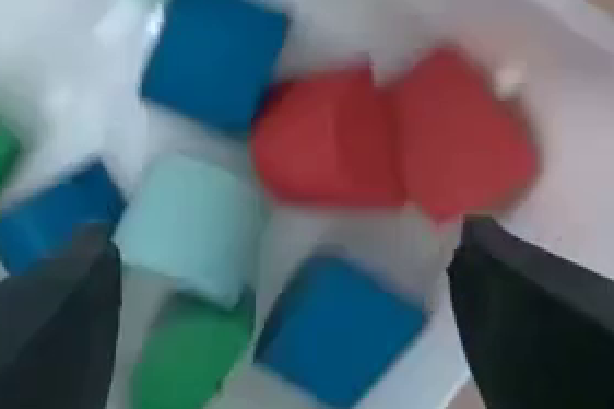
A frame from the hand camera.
If you had to point to where the dark blue block at (29, 232) isn't, would you point right or left of centre?
=> right
Suppose the camera faces due south. Is the red block at (322, 134) on the west or east side of the dark blue block at (29, 232)?
=> west
If this photo were flipped upside down, would the red block at (322, 134) appear above the dark blue block at (29, 232)?
=> no
